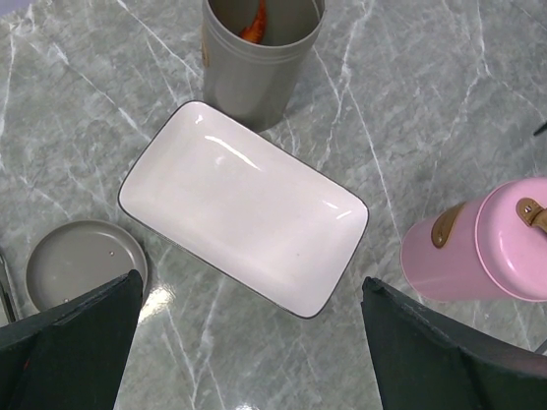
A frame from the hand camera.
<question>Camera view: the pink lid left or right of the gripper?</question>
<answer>right</answer>
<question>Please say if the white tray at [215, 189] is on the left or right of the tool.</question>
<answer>left</answer>
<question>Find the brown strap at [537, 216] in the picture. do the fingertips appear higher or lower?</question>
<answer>lower</answer>
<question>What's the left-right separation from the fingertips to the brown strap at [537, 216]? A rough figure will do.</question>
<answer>right: 23 cm</answer>
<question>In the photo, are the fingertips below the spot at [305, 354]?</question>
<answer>no</answer>
